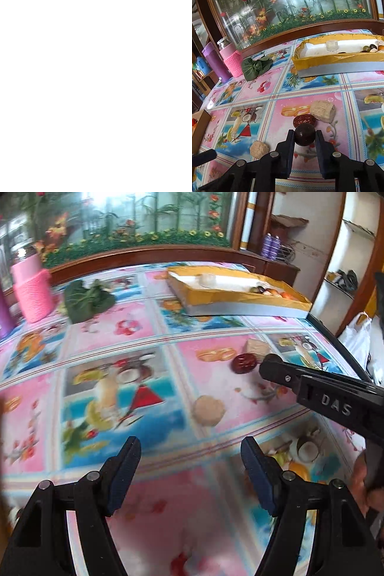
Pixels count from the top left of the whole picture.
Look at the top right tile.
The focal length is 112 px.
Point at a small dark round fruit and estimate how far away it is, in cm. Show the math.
Position in the image: (304, 136)
Opposite edges: (305, 122), (305, 146)
Size in pixels = 146 - 122 = 24 px
Real size ≈ 2.6 cm
Depth = focal length · real size / size in pixels = 112 · 2.6 / 24 = 12.1 cm
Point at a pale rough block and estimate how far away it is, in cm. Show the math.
Position in the image: (323, 110)
Opposite edges: (319, 120), (326, 100)
Size in pixels = √((326 - 319)² + (120 - 100)²) = 21 px
Real size ≈ 2.9 cm
Depth = focal length · real size / size in pixels = 112 · 2.9 / 21 = 15.5 cm
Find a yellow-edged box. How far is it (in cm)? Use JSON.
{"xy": [352, 61], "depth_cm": 19.1}
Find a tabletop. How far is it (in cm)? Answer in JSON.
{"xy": [359, 80], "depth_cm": 19.6}
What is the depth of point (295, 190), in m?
0.104
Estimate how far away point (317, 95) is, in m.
0.198
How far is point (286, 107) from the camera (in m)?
0.200
